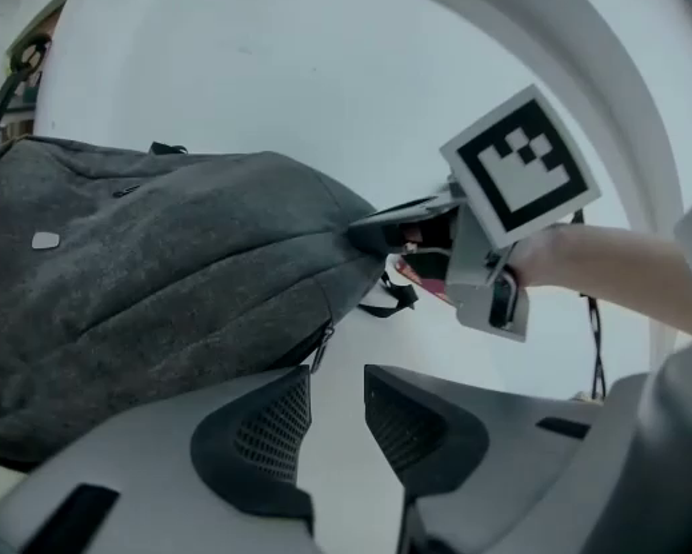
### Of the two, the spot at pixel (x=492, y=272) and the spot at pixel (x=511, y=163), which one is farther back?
The spot at pixel (x=492, y=272)

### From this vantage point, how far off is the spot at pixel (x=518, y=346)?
44.8 cm

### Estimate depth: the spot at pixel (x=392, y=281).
42.4 cm

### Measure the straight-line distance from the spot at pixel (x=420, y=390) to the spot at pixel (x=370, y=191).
38.9 cm

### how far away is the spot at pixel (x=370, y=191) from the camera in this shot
39.1 cm

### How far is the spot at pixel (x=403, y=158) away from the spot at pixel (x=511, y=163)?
33.6 cm

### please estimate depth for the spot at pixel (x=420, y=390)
7.0 cm

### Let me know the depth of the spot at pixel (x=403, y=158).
35.5 cm

